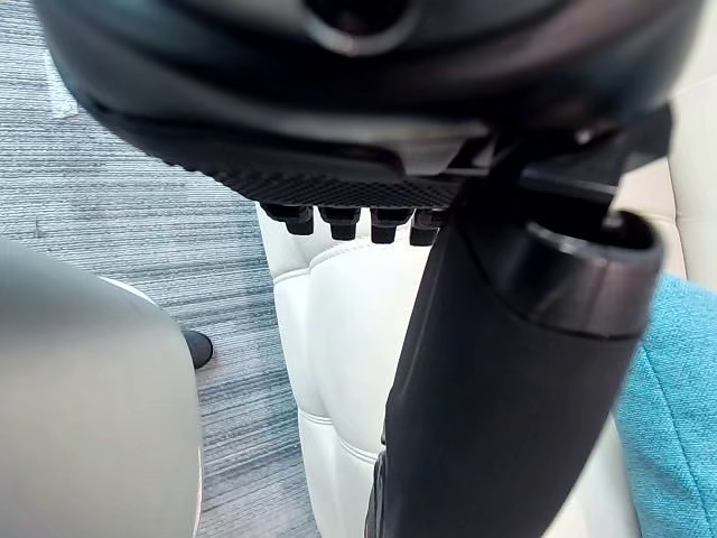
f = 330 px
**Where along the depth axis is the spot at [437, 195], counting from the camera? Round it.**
Roughly 6 centimeters

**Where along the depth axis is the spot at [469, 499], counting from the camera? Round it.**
Roughly 6 centimeters

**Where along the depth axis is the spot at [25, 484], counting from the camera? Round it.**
Roughly 9 centimeters

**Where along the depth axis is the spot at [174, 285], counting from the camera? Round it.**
Roughly 54 centimeters

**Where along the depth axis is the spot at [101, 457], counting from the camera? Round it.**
Roughly 12 centimeters

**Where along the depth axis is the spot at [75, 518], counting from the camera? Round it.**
Roughly 10 centimeters

